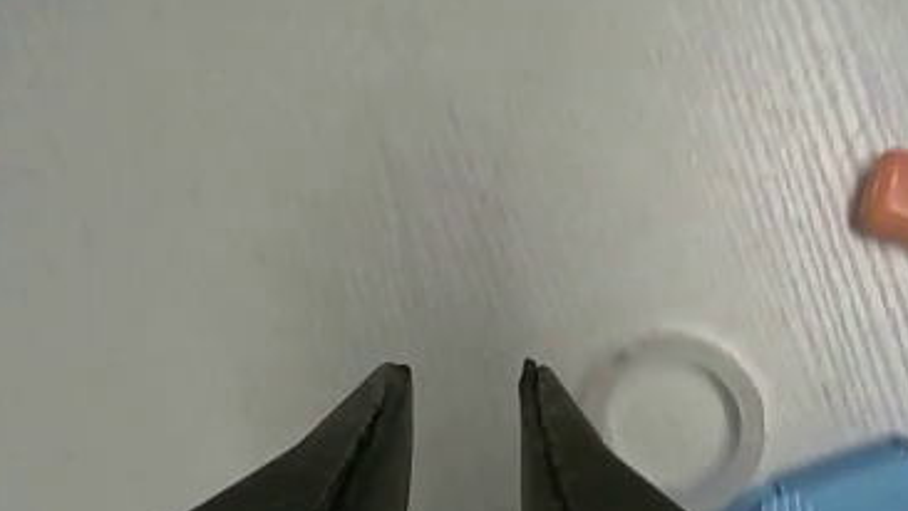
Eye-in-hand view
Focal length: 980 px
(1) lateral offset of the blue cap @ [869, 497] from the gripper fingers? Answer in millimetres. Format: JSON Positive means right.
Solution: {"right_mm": 105}
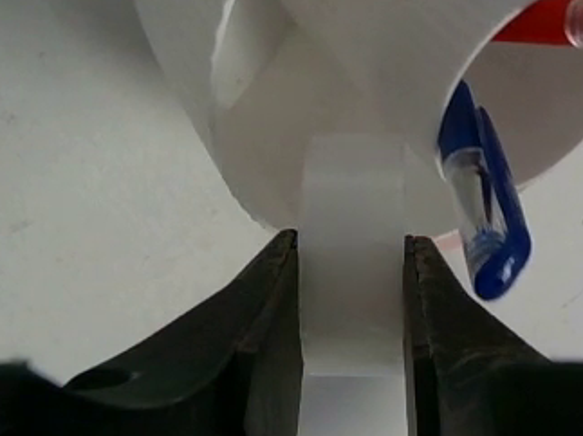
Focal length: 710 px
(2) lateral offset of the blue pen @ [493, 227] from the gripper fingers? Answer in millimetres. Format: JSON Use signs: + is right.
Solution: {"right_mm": 26}
